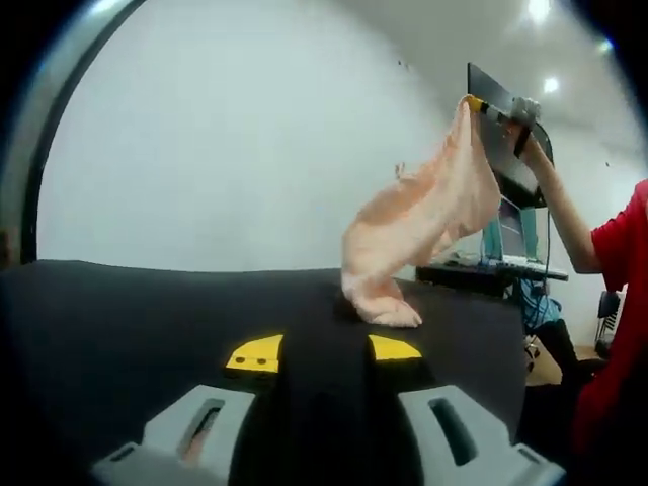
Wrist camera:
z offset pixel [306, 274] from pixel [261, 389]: 24.5 inches
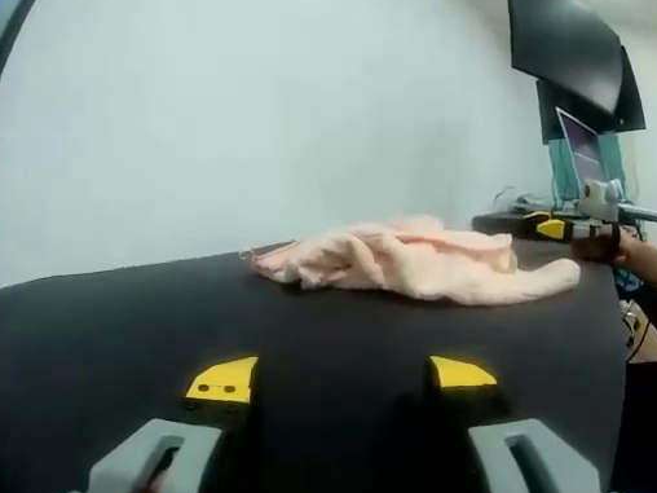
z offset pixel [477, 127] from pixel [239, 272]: 27.5 inches
